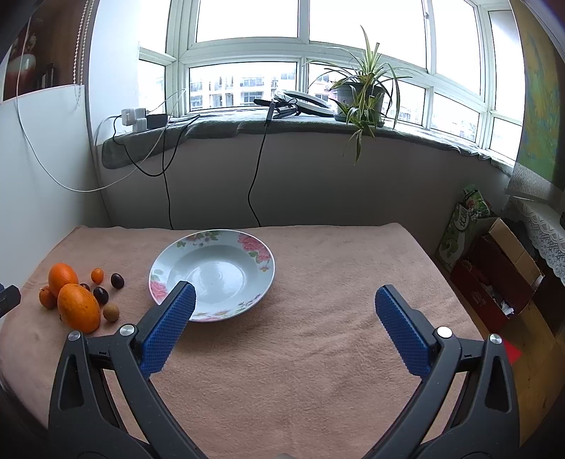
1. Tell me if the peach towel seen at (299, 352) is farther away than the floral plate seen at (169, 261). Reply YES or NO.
NO
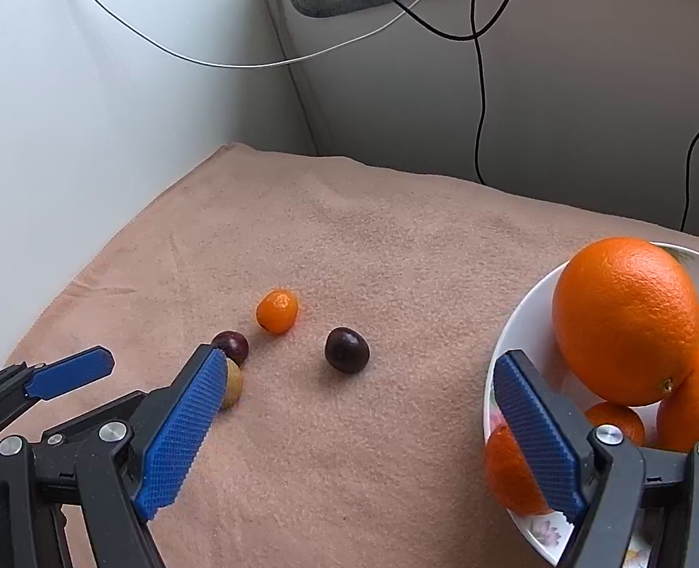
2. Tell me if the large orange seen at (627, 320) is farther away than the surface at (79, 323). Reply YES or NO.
NO
